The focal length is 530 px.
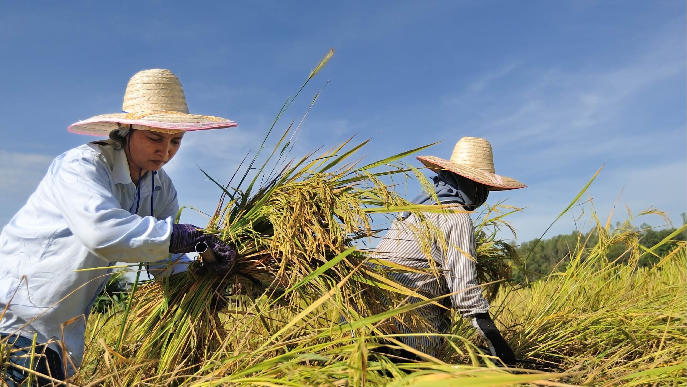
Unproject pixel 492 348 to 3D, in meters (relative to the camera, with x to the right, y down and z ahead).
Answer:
(0.71, 0.73, 2.54)

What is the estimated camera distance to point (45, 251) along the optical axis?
1.91 meters

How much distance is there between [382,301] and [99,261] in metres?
1.03

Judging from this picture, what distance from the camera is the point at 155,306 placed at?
2.00 m

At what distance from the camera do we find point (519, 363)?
114 inches

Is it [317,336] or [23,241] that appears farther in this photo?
[23,241]

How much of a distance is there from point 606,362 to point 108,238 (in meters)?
2.41

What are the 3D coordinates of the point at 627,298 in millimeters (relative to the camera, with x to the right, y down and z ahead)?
(1802, 666, 3387)

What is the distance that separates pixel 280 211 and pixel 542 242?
5718mm

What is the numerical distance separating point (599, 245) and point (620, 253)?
27.3 inches

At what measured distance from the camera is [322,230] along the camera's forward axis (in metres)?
1.80

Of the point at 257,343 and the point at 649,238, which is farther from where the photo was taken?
the point at 649,238

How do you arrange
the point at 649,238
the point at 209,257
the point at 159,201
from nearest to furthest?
the point at 209,257 < the point at 159,201 < the point at 649,238

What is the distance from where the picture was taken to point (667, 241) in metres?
3.12

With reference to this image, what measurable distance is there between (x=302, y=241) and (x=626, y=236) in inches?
94.0

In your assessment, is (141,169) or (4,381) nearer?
(4,381)

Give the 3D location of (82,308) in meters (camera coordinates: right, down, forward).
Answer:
(-0.99, 0.43, 2.02)

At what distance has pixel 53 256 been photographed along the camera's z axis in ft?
6.23

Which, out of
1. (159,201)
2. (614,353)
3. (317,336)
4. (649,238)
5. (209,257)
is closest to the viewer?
(317,336)

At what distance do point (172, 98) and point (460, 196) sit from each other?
143 cm

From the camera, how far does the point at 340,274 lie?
176cm

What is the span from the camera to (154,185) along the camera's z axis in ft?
7.33

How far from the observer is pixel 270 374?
4.58 feet
